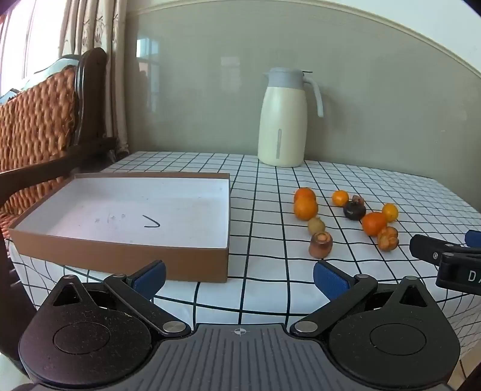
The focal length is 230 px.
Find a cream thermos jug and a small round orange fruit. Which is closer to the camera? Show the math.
Cream thermos jug: pixel (283, 127), depth: about 54.0 cm
Small round orange fruit: pixel (306, 208), depth: about 33.5 cm
Depths: 33.5 < 54.0
Closer to the camera: small round orange fruit
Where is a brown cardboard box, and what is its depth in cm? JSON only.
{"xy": [109, 222], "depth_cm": 31.0}
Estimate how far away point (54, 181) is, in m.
0.509
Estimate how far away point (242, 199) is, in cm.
40.7
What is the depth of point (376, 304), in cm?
7.8
